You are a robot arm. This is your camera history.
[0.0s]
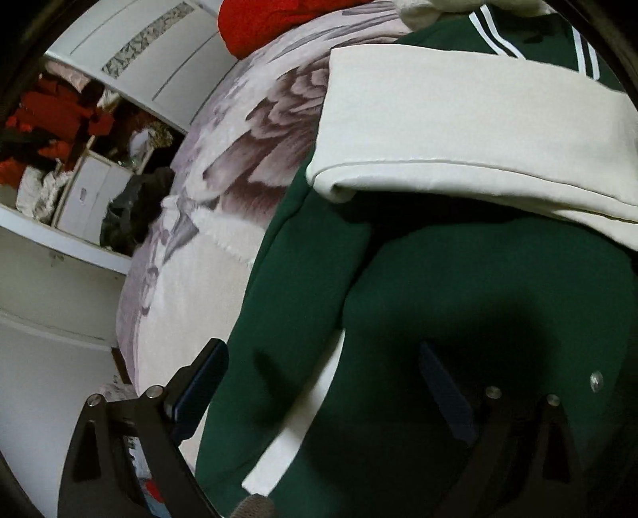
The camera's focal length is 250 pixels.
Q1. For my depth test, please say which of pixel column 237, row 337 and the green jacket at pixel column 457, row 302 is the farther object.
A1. pixel column 237, row 337

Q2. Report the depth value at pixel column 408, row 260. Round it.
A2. about 13 centimeters

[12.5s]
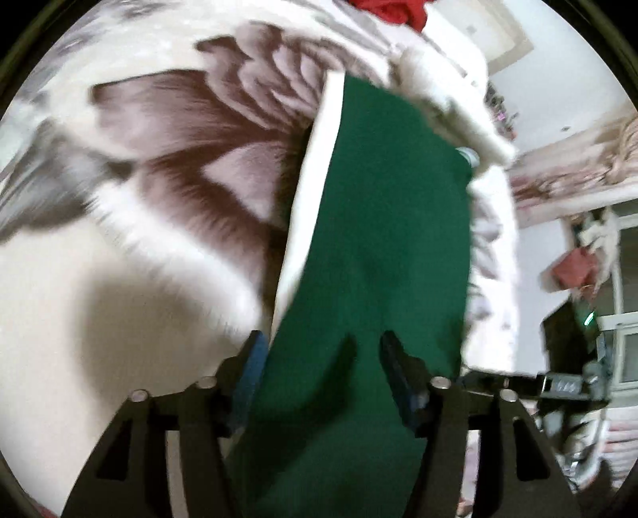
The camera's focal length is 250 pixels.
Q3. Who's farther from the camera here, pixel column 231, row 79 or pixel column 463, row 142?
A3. pixel column 463, row 142

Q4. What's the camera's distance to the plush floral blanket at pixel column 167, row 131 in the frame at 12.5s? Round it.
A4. about 16 centimeters

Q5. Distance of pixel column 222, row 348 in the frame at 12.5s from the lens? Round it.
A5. about 17 centimeters

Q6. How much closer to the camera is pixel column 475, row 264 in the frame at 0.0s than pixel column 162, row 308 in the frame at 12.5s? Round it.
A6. 4 centimeters

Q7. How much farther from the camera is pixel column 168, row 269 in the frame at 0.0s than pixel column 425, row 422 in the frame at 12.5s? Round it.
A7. 34 centimeters

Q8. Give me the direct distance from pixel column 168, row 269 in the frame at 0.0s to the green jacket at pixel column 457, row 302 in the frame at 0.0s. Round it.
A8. about 46 centimeters

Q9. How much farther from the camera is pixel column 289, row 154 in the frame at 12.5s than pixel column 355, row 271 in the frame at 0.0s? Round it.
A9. 7 centimeters

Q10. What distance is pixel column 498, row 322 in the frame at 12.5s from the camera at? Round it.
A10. about 43 centimeters

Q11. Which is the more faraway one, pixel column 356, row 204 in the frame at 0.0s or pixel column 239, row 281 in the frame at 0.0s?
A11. pixel column 239, row 281 in the frame at 0.0s

